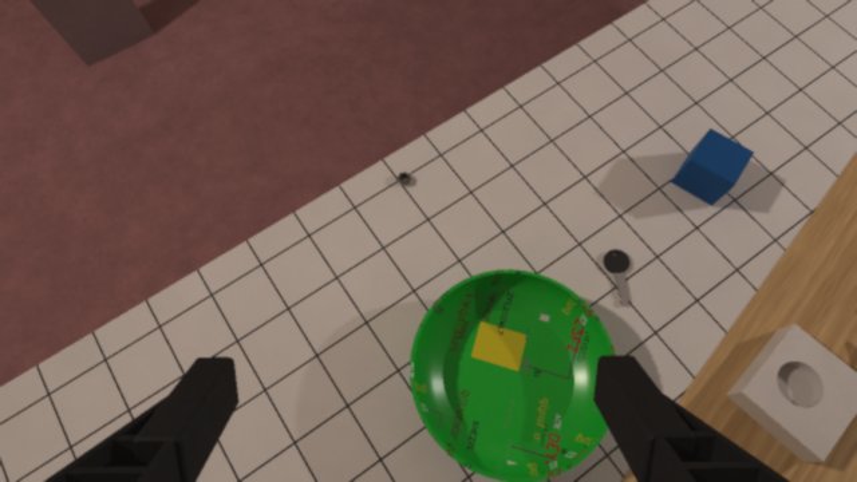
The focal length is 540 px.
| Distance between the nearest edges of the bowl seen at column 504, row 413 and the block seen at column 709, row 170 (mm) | 141 |
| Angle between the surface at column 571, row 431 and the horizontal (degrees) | 37 |
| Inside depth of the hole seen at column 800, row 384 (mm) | 10 |
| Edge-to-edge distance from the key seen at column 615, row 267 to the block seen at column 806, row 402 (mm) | 89 |
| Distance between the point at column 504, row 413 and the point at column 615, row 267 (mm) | 139 |
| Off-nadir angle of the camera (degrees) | 22 |
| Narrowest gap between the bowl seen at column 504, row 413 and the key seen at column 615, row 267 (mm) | 41 |
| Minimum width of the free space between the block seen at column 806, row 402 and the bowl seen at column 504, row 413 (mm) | 86 |
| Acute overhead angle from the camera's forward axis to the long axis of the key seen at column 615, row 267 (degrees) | 11 |
